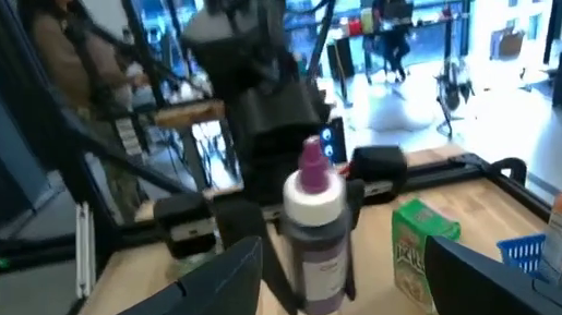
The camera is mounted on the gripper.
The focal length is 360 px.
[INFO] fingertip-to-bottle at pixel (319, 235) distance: 5.9 centimetres
